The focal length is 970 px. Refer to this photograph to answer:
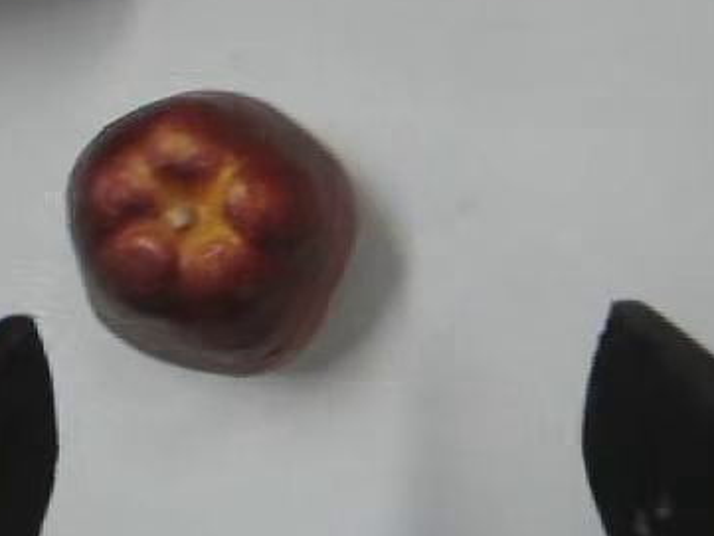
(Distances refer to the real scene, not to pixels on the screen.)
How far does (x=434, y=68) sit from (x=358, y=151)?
3.0 cm

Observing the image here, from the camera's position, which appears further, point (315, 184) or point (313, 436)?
point (313, 436)

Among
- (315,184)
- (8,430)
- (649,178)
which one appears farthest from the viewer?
(649,178)

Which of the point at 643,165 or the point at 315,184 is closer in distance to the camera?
the point at 315,184

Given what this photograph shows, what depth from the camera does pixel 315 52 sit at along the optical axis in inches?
10.20

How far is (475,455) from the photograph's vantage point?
0.834 feet

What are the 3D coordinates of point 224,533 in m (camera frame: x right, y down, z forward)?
(-0.035, 0.070, 0.263)

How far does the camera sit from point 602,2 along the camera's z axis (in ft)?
0.820

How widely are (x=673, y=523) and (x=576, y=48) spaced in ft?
0.567

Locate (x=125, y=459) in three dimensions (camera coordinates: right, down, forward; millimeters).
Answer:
(-63, 52, 267)

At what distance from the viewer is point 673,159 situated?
0.248 metres

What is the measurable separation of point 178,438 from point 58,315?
0.157 feet

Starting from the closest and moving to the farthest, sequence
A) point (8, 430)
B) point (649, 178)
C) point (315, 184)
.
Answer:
point (8, 430)
point (315, 184)
point (649, 178)

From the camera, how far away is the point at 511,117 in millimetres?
253

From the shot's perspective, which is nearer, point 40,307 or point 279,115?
point 279,115

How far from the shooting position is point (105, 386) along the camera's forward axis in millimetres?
267

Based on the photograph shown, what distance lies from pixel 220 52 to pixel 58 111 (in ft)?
0.162

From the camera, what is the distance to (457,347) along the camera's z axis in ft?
0.836

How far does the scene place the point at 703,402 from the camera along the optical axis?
0.097 m

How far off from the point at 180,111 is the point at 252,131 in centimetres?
1.6

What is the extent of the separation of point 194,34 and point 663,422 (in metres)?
0.196

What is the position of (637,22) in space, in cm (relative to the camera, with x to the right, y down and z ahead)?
(7.2, -6.3, 24.9)

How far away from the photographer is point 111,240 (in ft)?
0.644
